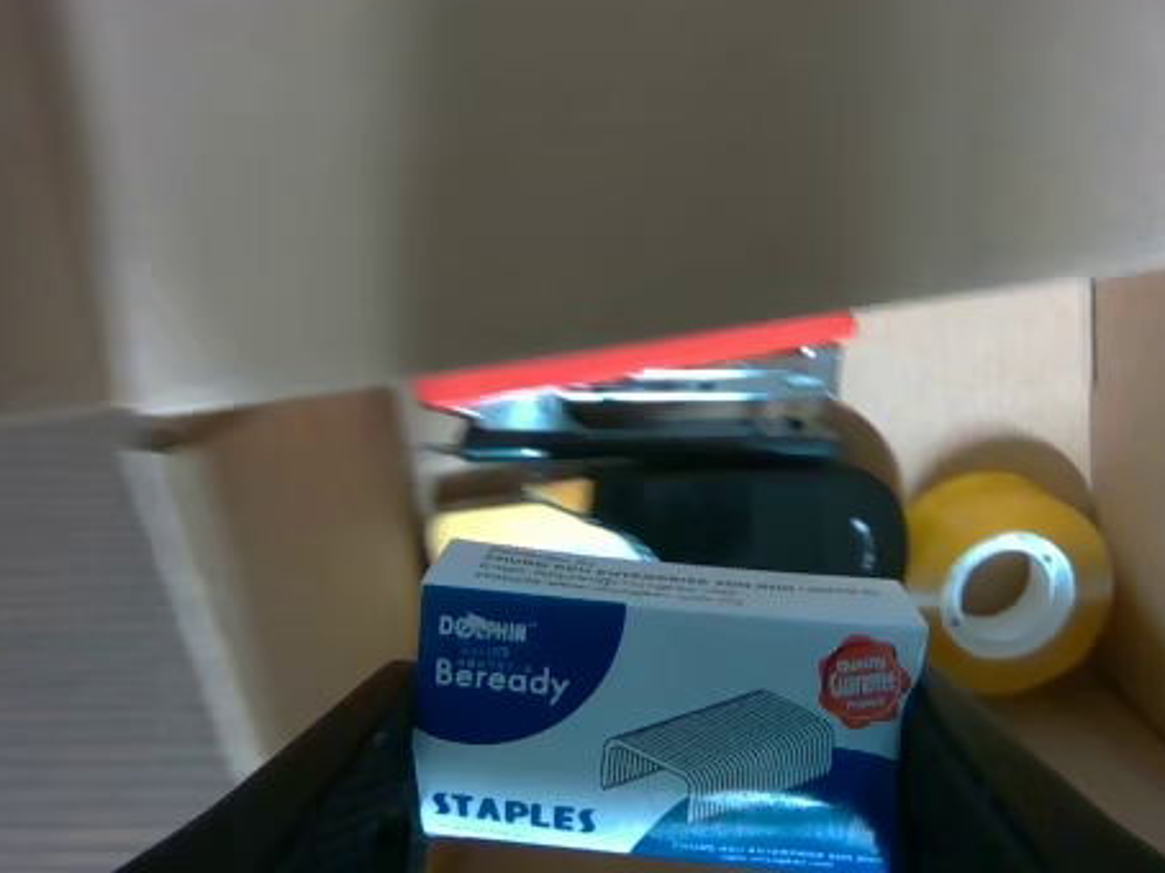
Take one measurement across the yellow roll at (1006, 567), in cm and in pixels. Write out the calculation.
Physical size ≈ 5.8 cm
Endpoints: (979, 476), (1041, 682)
Size in the image = √((1041 − 979)² + (682 − 476)²) = 215 px
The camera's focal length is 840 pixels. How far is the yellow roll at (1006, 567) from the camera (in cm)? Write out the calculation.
Distance from the camera = focal length × physical size ÷ size in the image = 840 × 5.8 ÷ 215 = 22.7 cm
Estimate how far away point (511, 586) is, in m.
0.08
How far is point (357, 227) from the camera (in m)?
0.11
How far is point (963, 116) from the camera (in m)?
0.11
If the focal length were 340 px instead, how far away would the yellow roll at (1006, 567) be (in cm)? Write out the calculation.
Distance from the camera = focal length × physical size ÷ size in the image = 340 × 5.8 ÷ 215 = 9.2 cm
